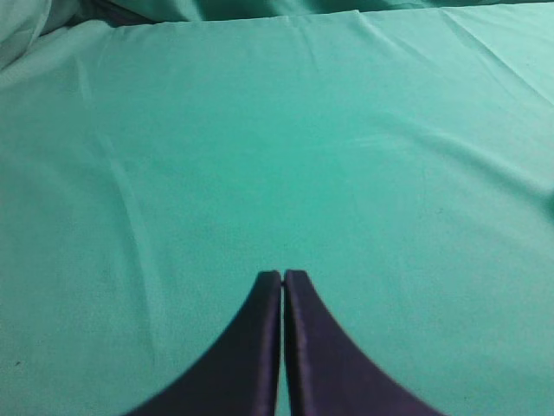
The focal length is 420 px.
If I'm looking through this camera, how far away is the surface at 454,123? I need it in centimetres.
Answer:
~40.6 centimetres.
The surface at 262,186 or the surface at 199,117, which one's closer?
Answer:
The surface at 262,186.
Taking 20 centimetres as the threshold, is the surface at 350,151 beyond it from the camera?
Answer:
Yes.
